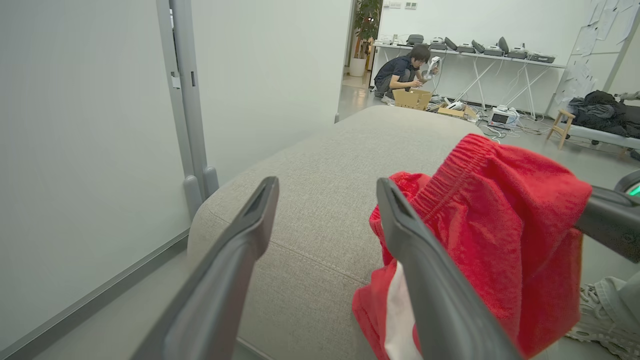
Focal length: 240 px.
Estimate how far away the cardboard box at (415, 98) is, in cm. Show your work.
True size ≈ 33.6 cm
Edge pixels: (394, 95), (429, 101)
Size in the image = sqrt((429 - 394)^2 + (101 - 95)^2) = 36 px
Distance from the camera = focal length * true size / size in the image = 240 * 33.6 / 36 = 224.0 cm
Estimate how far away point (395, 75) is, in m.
2.662
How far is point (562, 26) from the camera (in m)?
2.254
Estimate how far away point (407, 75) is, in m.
2.652
